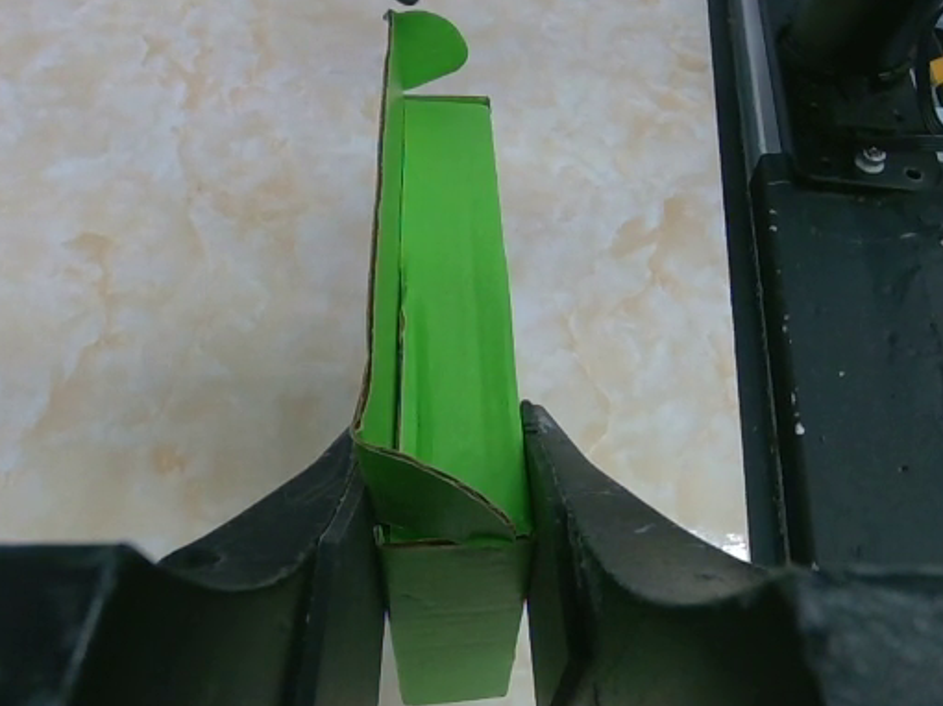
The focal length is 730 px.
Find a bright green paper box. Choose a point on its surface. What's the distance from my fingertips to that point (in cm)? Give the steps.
Where the fingertips would meet: pixel (456, 425), depth ≈ 14.9 cm
Bright green paper box: pixel (439, 437), depth ≈ 11.7 cm
Forward = object depth − fingertip depth = 11.7 − 14.9 = -3.2 cm
Right of the fingertips ≈ -0.3 cm
Down from the fingertips ≈ -0.2 cm
Distance = √(forward² + right² + down²) = √((-3.2)² + (-0.3)² + (-0.2)²) = 3.2 cm
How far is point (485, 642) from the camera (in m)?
0.143
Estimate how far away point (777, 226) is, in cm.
32.8
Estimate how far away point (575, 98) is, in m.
0.377
